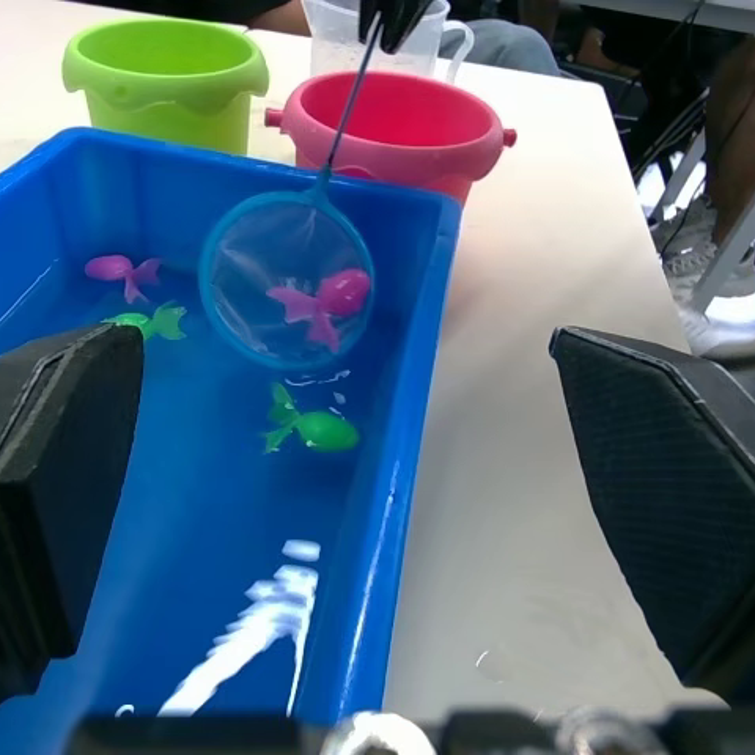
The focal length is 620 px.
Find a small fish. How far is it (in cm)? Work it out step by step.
Position in the image: (324, 431)
Edges: (269, 418), (343, 418)
Apparent size = 343 − 269 = 74 px
Actual size ≈ 3.1 cm
Distance from the camera = focal length × actual size ÷ apparent size = 620 × 3.1 ÷ 74 = 26.0 cm
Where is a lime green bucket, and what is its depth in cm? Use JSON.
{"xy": [170, 79], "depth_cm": 31.0}
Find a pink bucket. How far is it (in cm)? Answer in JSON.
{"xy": [419, 132], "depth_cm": 36.0}
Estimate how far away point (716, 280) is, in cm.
123.6
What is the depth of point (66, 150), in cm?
28.8
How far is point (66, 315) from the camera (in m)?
0.299
